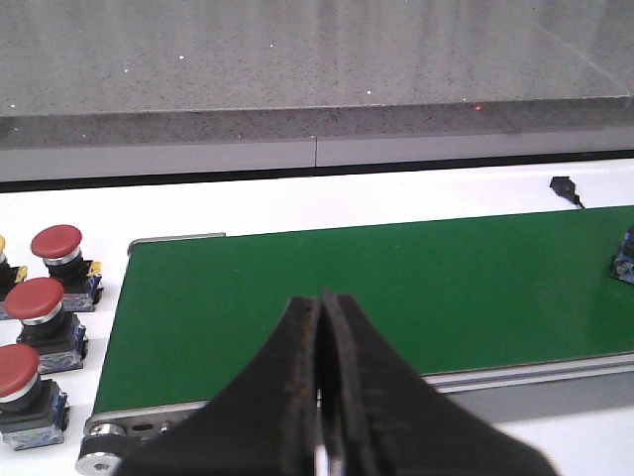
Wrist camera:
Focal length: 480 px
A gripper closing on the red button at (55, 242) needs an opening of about 36 millimeters.
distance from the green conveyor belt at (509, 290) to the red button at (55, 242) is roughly 357 millimeters
